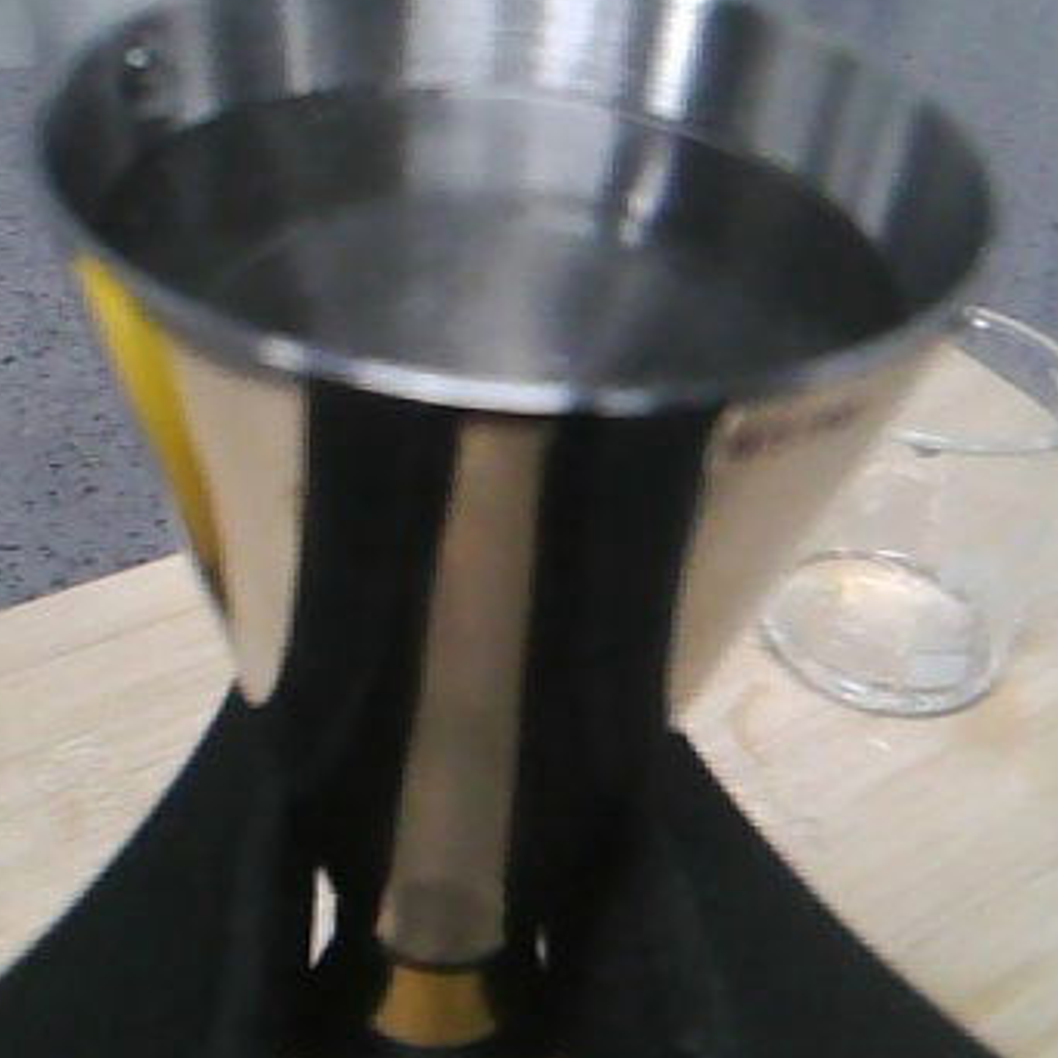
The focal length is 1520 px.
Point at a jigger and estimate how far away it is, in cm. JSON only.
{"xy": [518, 279], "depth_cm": 9.5}
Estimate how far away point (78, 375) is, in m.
0.39
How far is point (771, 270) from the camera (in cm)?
9.1
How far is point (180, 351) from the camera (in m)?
0.06
